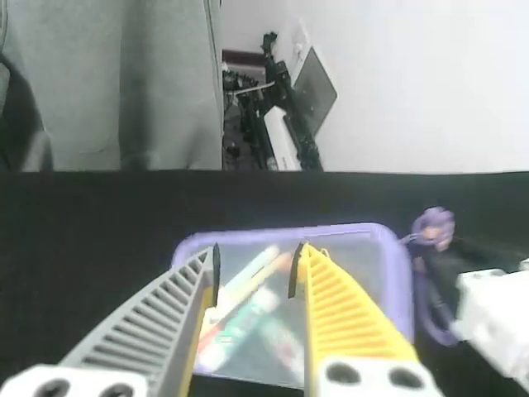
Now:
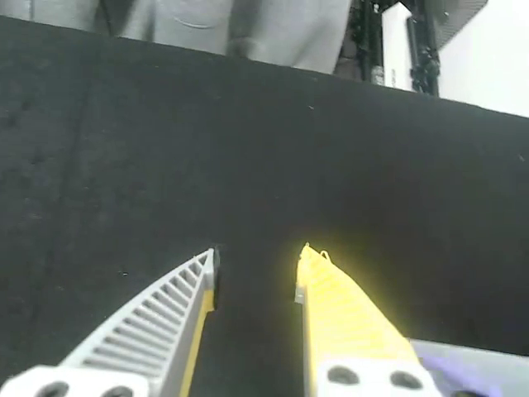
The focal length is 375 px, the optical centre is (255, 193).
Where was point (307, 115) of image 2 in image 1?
[181, 199]
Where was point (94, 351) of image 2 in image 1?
on the gripper
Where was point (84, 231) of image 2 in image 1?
out of view
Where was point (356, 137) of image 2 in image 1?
[224, 208]
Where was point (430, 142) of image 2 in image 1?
[282, 201]
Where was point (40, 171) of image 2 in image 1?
out of view
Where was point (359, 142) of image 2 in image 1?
[227, 211]
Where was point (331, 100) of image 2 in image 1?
[199, 184]
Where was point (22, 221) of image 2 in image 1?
out of view
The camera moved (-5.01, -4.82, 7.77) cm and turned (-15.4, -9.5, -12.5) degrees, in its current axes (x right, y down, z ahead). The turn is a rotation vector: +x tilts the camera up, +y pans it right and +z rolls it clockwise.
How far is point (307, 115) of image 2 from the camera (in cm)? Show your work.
Match in image 1: (181, 199)
Lens distortion: small
Without the rotation = (181, 199) rotated by (15.4, 9.5, 12.5) degrees = (254, 88)
Parallax in x = 254 - 307 = -53 px
Pixels from centre = 254 - 255 = -1 px
Depth = (focal length · move right - pixels from centre · move ahead) / parallax = (375 · (-5.01) - (-1) · 7.77) / (-53) = (-1878.75 - (-7.77)) / (-53) = -1870.98 / (-53) = 35.3 cm
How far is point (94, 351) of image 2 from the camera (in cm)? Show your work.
Match in image 1: it moves with the camera, so can't triangulate
Estimated depth ≈ 8.3 cm
